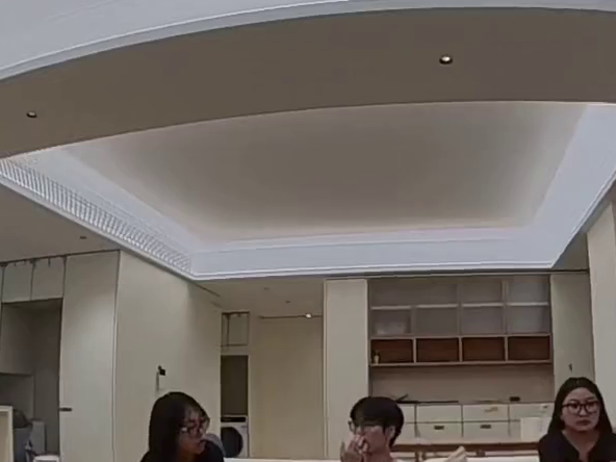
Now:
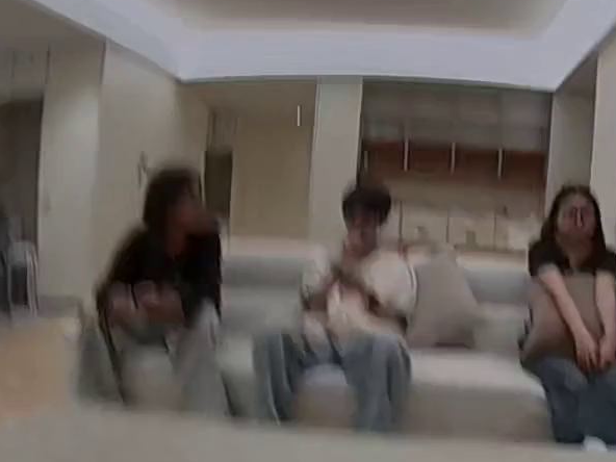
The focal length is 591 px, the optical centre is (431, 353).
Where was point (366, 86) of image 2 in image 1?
[371, 283]
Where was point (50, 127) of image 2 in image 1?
[69, 329]
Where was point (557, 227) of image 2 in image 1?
[563, 421]
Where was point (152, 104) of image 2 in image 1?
[167, 305]
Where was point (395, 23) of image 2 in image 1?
[393, 222]
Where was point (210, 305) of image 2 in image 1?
out of view
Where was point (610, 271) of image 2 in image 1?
out of view
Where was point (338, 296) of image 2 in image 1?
out of view
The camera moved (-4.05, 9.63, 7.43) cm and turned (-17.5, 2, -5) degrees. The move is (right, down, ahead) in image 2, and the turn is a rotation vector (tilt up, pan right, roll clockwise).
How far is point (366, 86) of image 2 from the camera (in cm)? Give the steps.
Match in image 1: (371, 283)
Lens distortion: too large to triangulate
Depth ≈ 551.6 cm
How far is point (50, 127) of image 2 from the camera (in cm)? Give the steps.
Match in image 1: (69, 329)
Lens distortion: too large to triangulate
Depth ≈ 415.2 cm
